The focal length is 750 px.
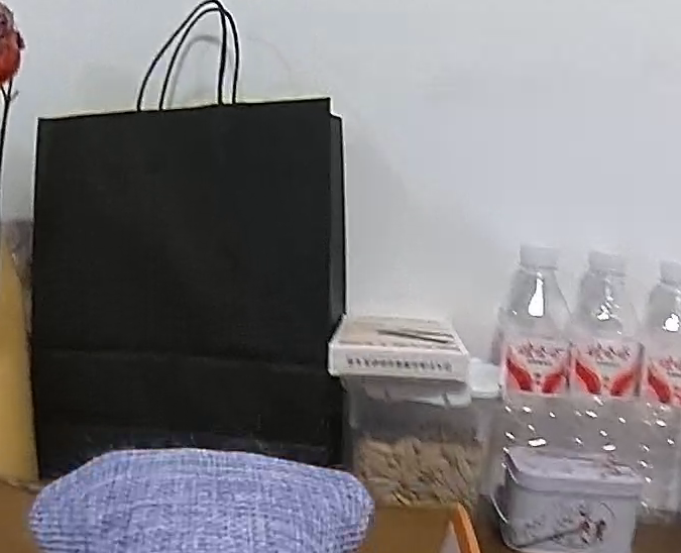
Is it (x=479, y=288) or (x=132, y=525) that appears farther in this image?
(x=479, y=288)

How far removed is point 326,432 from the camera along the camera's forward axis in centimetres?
56.4

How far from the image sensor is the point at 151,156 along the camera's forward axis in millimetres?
584

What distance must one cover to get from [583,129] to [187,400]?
42.2 centimetres

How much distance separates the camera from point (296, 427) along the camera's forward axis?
1.856 ft

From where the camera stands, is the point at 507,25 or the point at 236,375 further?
the point at 507,25

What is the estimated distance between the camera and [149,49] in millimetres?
686

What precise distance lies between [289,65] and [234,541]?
601 millimetres

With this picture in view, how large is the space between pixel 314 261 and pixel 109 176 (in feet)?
0.599

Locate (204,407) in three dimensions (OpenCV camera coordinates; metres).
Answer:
(-0.107, 0.102, 0.577)

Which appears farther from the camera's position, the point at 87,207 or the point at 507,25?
the point at 507,25

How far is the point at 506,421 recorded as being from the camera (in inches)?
24.09

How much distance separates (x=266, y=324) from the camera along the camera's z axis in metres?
0.568

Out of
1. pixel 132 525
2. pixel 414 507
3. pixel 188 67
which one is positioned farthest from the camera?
pixel 188 67

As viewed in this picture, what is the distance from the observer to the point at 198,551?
0.396ft

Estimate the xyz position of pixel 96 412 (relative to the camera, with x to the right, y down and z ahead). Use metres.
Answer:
(-0.201, 0.109, 0.589)

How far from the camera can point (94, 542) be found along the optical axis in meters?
0.125

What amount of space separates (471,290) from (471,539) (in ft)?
1.064

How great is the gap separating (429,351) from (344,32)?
0.319 metres

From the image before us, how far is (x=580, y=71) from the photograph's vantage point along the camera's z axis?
64.7 centimetres

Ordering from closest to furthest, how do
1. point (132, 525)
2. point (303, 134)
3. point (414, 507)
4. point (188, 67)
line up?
1. point (132, 525)
2. point (414, 507)
3. point (303, 134)
4. point (188, 67)

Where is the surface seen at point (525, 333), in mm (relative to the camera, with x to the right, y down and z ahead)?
(156, 42, 624)

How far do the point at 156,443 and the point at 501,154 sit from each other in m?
0.390
